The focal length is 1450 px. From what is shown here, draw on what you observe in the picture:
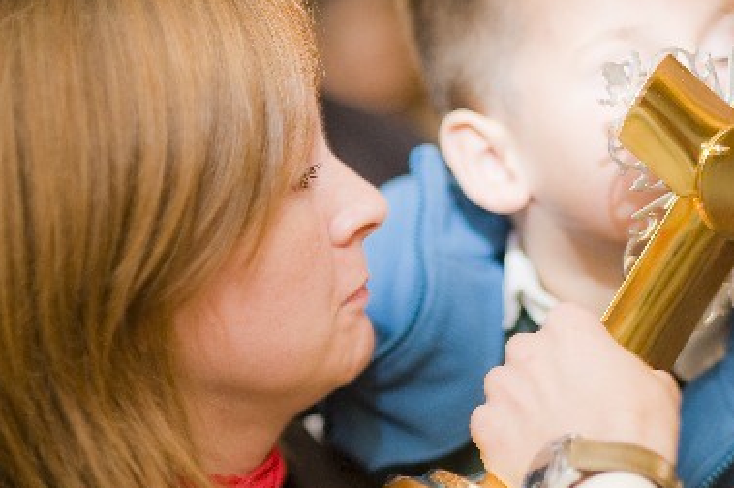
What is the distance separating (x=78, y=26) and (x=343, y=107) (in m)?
0.67

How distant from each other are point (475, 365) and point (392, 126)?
50 centimetres

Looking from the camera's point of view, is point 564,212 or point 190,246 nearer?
point 190,246

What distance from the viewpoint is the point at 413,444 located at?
1.35 m

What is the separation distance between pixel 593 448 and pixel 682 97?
0.92 feet

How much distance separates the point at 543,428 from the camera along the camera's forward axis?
1049 mm

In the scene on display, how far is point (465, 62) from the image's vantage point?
1406mm

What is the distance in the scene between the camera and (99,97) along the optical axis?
107cm

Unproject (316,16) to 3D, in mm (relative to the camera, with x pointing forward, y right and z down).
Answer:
(1317, -46, -207)

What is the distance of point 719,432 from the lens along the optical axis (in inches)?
48.6

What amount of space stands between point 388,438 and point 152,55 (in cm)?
46

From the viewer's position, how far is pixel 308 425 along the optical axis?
151 cm

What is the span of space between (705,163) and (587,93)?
208 mm

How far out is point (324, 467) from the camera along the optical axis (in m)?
1.37

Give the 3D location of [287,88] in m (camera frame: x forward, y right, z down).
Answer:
(1.13, -0.06, -0.12)

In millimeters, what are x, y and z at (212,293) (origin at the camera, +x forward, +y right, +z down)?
(1137, -120, 38)

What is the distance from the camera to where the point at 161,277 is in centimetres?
109

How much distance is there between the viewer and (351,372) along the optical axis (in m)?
1.20

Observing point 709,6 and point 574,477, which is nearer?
point 574,477

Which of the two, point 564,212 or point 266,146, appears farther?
point 564,212

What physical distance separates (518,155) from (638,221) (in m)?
0.16
